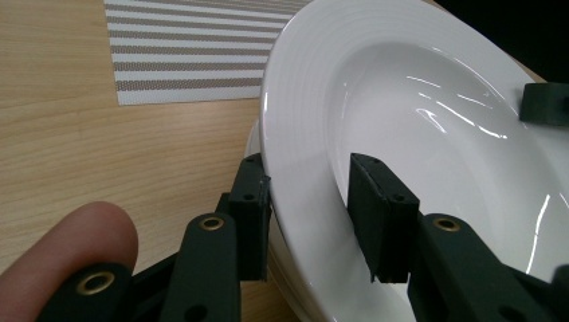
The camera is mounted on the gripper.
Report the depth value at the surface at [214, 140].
194 millimetres
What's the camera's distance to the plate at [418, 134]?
173 millimetres
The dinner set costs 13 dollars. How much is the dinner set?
13 dollars.
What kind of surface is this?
It is a light wood-grain tabletop.
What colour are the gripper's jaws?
The gripper's jaws are black.
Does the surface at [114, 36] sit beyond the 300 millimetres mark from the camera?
no
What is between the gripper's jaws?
The rim of a plate is between the gripper's jaws.
